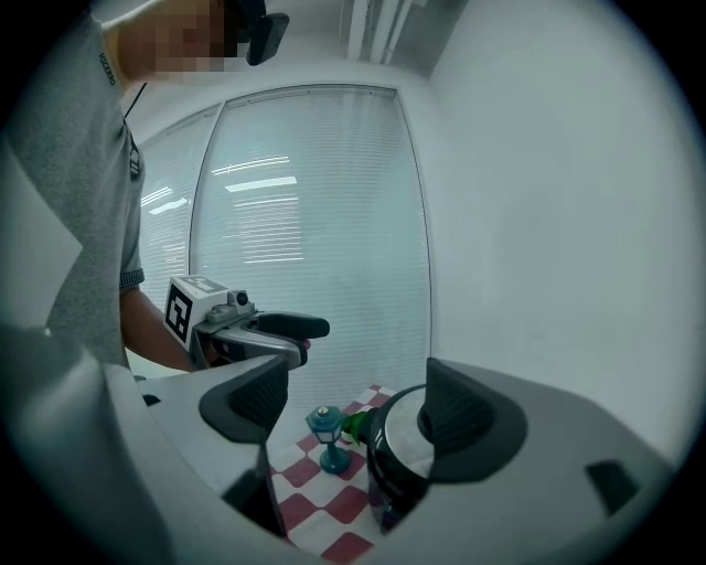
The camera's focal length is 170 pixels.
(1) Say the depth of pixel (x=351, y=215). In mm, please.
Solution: It's about 650 millimeters away.
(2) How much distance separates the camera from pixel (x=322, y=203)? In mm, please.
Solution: Roughly 640 millimeters from the viewpoint.
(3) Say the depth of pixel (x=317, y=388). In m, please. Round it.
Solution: About 0.63 meters from the camera.
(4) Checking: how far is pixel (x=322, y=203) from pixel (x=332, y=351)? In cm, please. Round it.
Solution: About 60 centimeters.
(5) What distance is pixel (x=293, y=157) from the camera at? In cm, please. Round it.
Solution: Roughly 63 centimeters from the viewpoint.
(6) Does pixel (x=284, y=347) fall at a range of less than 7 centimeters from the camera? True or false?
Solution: False
